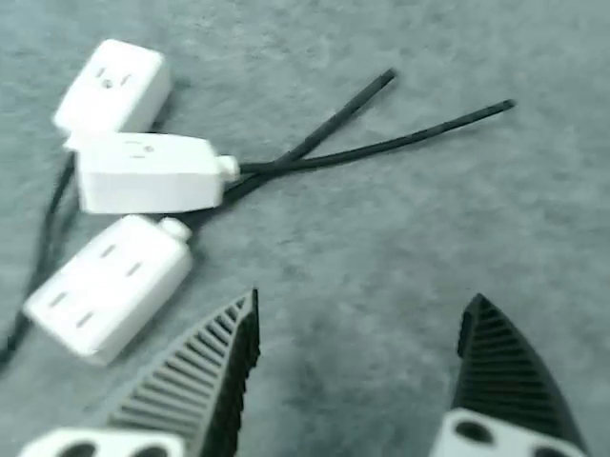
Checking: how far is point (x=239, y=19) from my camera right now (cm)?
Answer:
Depth: 19.4 cm.
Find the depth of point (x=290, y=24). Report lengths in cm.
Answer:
Estimated at 19.5 cm.
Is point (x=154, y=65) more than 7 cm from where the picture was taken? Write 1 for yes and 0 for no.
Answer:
1
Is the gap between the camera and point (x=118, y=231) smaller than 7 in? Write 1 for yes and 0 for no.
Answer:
1
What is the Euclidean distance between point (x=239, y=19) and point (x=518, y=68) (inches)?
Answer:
I get 5.0 in.
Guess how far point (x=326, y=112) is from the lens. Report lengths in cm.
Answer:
Approximately 17.8 cm.
